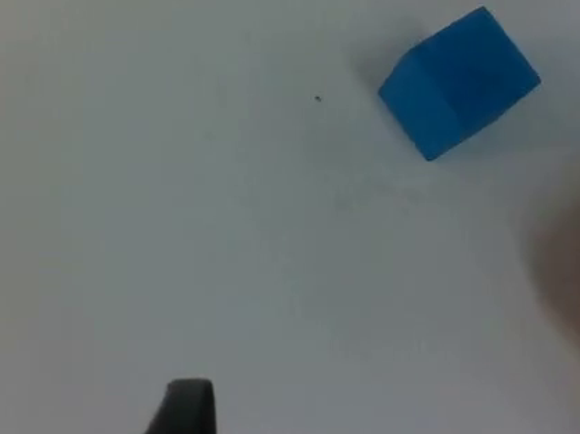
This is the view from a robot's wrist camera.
| true width of the blue cube at (458, 82) (cm) | 7 |
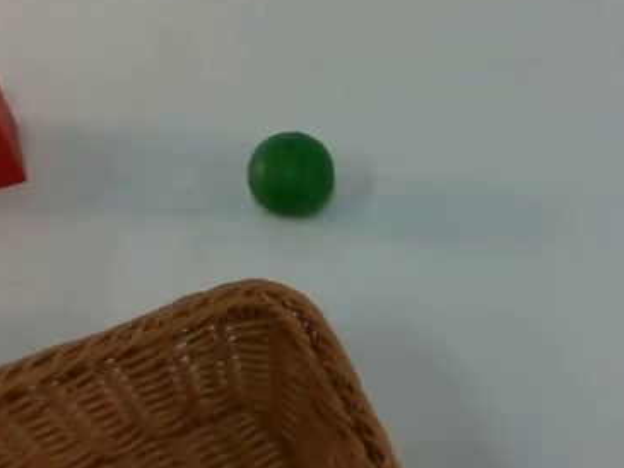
| true width of the green ball at (293, 173) (cm) | 4 |
